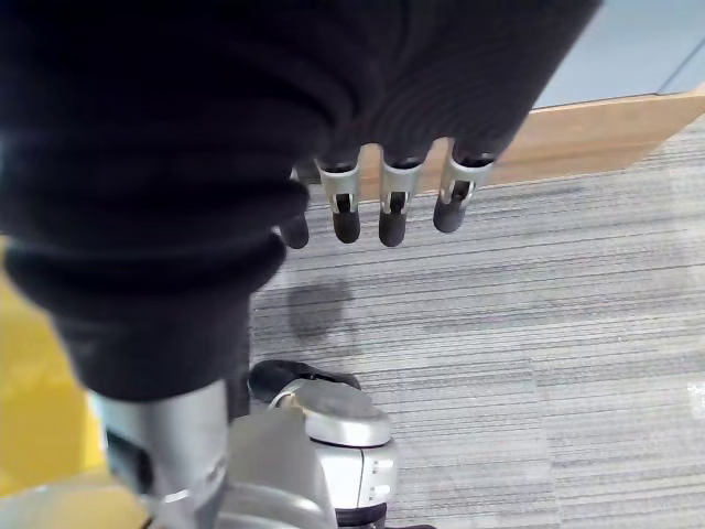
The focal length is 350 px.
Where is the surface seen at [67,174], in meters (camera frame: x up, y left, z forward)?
(0.021, 0.052, 0.068)

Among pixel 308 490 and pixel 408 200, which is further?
pixel 308 490

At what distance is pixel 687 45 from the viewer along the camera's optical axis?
1.102 ft

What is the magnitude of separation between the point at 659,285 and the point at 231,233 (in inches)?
28.99

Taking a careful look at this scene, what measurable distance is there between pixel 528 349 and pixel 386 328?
0.230 m

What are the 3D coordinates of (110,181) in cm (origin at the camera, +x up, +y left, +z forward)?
(2.0, 4.4, 6.9)

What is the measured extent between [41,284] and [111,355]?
2.1 centimetres

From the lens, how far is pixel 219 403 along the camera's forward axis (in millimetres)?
106

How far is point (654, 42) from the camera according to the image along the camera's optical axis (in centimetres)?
33.6

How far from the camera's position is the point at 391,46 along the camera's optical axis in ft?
0.227

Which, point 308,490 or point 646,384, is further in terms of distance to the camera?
point 646,384

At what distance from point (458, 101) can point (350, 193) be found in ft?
0.273

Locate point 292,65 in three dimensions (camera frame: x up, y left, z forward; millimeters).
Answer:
(38, 8, 61)

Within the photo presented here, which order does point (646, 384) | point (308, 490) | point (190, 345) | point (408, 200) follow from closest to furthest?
point (190, 345) → point (408, 200) → point (308, 490) → point (646, 384)

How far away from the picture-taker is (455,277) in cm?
59.6

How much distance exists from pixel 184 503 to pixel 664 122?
67.1 centimetres

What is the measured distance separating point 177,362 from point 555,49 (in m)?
0.117

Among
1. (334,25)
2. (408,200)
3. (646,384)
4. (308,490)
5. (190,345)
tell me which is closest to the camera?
(334,25)

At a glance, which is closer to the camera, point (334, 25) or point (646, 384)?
point (334, 25)

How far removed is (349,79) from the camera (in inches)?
2.78

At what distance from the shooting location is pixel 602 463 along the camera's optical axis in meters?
0.523

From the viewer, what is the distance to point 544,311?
0.575 m

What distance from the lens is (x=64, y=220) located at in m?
0.070
